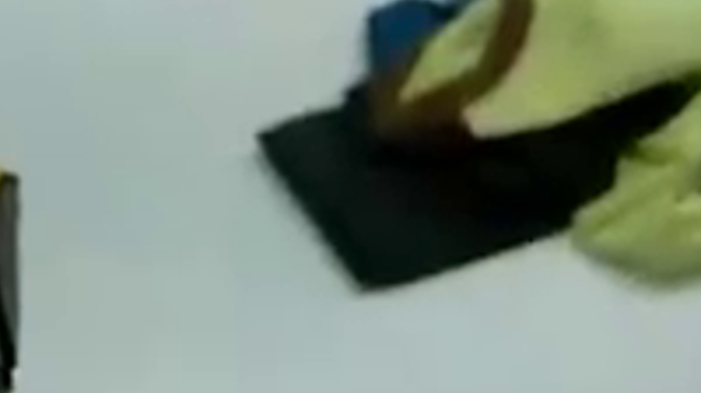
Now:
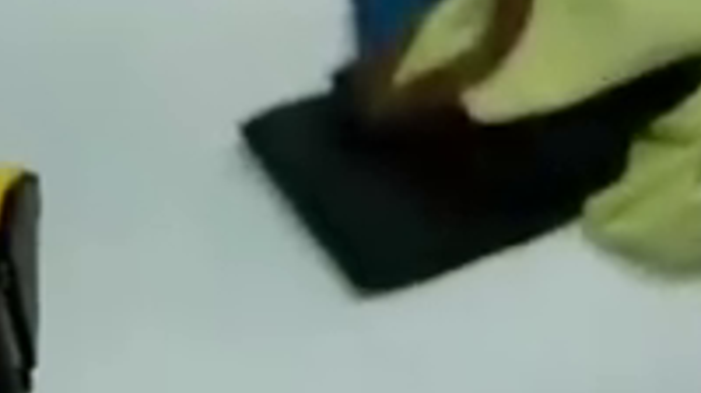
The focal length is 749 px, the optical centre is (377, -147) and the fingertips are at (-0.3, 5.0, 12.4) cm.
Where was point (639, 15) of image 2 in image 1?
[629, 41]
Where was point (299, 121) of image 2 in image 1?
[312, 133]
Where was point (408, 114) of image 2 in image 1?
[412, 128]
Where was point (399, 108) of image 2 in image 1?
[404, 123]
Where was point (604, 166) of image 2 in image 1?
[593, 180]
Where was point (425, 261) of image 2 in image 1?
[426, 263]
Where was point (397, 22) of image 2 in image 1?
[405, 44]
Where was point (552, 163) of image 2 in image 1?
[547, 175]
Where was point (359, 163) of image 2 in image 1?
[368, 173]
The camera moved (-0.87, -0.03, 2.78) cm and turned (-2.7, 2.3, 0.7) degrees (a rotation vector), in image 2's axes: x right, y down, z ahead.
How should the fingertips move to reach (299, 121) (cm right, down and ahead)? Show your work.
In image 1: (312, 133)
Lens distortion: too large to triangulate
Depth ~ 31.7 cm
Right of the camera ~ -3.4 cm
Down from the camera ~ 11.9 cm
From the fingertips = (right, down, depth) - fingertips = (-3.4, 11.9, 31.7) - (-0.3, 5.0, 12.4) = (-3.1, 6.9, 19.3) cm
Between the fingers? no
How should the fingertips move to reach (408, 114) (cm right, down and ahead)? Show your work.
In image 1: (412, 128)
Lens distortion: too large to triangulate
Depth ~ 30.8 cm
Right of the camera ~ 1.3 cm
Down from the camera ~ 11.2 cm
From the fingertips = (right, down, depth) - fingertips = (1.3, 11.2, 30.8) - (-0.3, 5.0, 12.4) = (1.6, 6.2, 18.4) cm
Between the fingers? no
